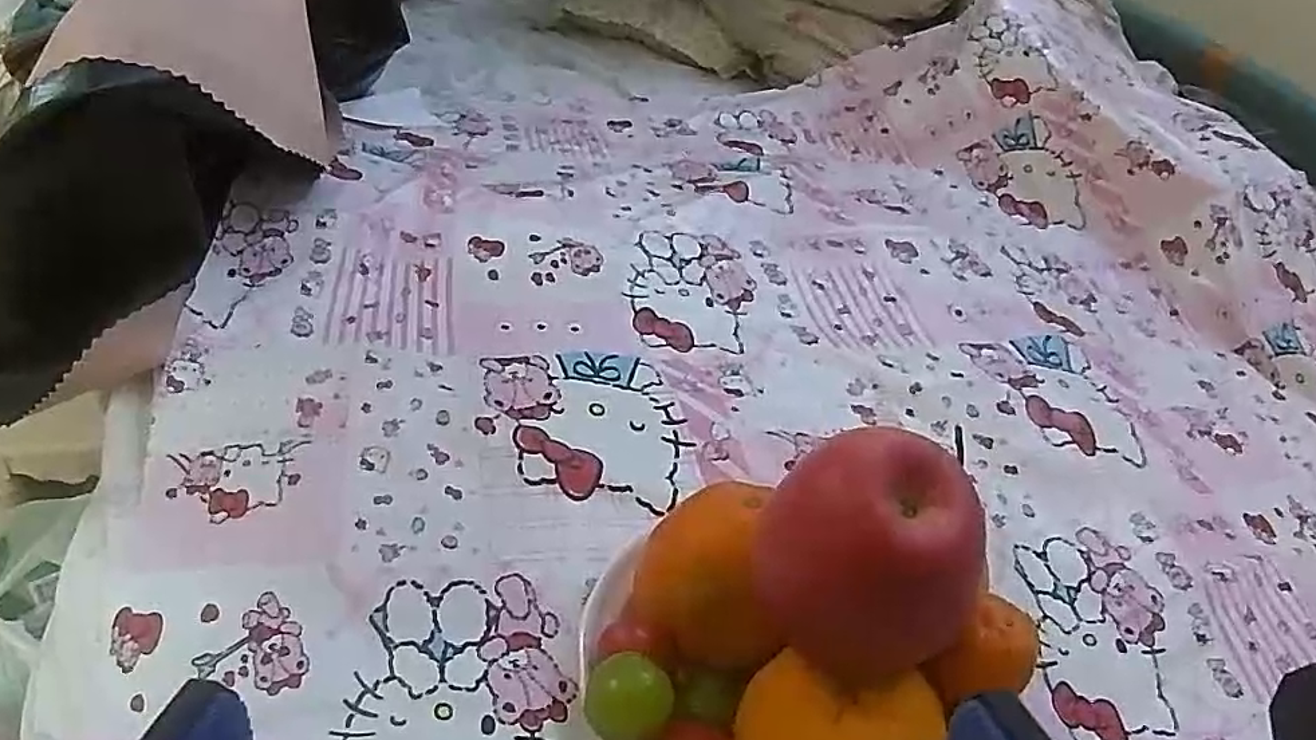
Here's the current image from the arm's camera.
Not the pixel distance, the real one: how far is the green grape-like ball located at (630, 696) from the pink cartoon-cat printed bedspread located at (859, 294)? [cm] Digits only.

41.3

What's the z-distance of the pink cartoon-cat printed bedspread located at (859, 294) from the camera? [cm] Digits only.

59.1

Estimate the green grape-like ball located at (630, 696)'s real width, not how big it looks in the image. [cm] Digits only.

3.4

